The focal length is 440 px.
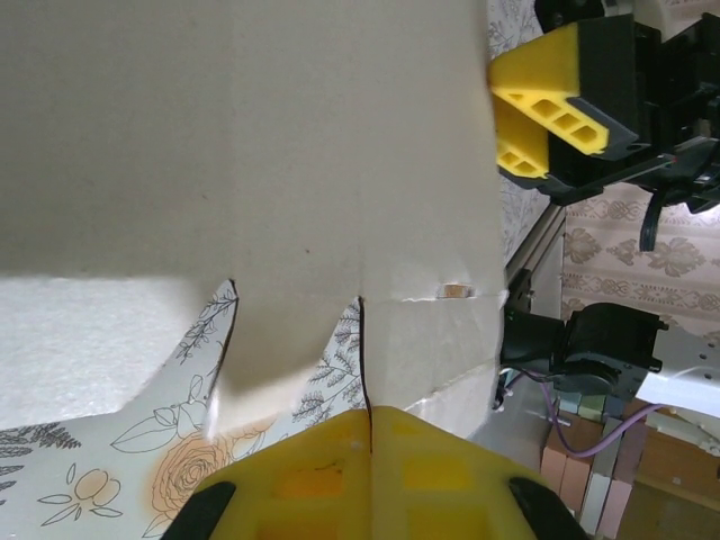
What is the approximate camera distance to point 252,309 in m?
0.164

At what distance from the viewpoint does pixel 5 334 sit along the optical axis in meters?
0.111

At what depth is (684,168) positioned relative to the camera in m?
0.230

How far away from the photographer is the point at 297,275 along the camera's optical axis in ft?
0.558

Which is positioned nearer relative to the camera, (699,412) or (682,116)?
(682,116)

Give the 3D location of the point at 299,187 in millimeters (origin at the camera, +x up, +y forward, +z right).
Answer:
(31, 165, -24)

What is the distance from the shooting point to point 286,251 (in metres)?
0.165

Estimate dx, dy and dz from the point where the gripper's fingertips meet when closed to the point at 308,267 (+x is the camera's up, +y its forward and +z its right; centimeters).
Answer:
(3.6, 7.9, -2.3)

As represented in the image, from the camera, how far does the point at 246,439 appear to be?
8.32 inches

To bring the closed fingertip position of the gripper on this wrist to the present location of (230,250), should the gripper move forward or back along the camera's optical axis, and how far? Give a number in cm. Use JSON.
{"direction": "forward", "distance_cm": 5.7}

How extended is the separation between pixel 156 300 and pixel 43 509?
0.078 m

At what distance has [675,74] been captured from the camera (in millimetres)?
201

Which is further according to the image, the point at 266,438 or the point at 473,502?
the point at 266,438

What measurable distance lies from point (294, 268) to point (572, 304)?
732 millimetres

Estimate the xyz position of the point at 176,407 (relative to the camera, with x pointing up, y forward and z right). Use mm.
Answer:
(-56, 177, -76)

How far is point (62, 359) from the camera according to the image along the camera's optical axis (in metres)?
0.125

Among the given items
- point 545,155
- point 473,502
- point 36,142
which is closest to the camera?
point 473,502

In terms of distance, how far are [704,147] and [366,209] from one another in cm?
16.8

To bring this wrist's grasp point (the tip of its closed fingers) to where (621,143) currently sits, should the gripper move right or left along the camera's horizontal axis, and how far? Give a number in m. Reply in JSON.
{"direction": "right", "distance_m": 0.116}

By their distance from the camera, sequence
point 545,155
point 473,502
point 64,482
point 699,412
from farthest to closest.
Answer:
point 699,412, point 545,155, point 64,482, point 473,502

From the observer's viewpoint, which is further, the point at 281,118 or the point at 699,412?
the point at 699,412

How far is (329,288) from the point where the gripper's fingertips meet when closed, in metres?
0.093

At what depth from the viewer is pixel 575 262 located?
2.425 feet

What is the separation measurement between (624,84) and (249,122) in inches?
6.40

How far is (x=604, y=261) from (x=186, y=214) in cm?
72.5

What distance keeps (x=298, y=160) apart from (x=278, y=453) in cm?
11.6

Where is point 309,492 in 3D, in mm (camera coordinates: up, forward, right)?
(-37, 73, -9)
